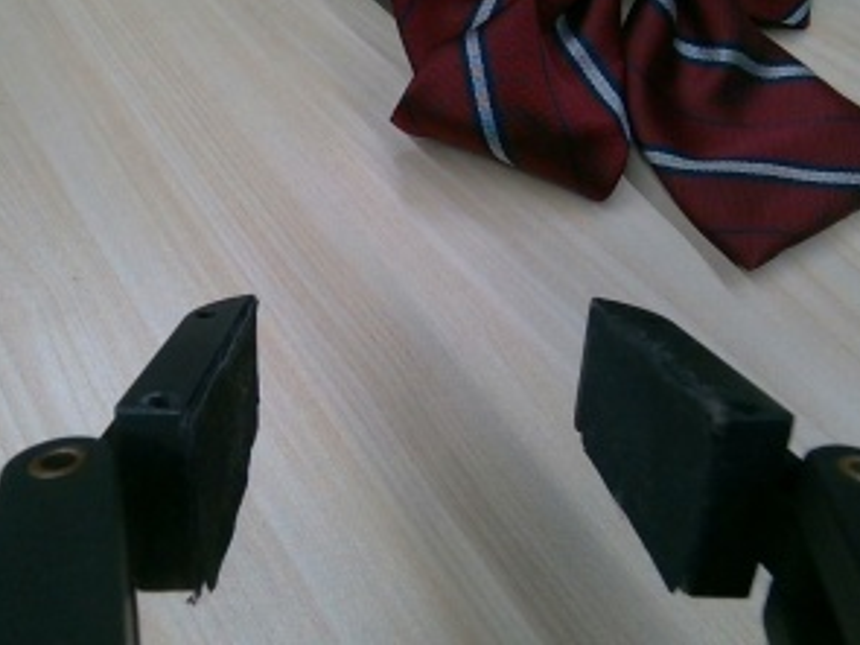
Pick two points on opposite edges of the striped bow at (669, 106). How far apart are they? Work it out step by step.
True span ≈ 12.8 cm
Edge pixels: (397, 106), (855, 106)
Span in the image = 855 − 397 = 458 px
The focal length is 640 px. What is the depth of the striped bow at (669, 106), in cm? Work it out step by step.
Depth = focal length × true span ÷ span in the image = 640 × 12.8 ÷ 458 = 17.9 cm
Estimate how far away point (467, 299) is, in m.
0.177
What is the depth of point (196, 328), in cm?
9.0
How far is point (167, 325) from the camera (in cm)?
18.7
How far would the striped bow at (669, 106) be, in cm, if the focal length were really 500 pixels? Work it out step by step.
Depth = focal length × true span ÷ span in the image = 500 × 12.8 ÷ 458 = 14.0 cm
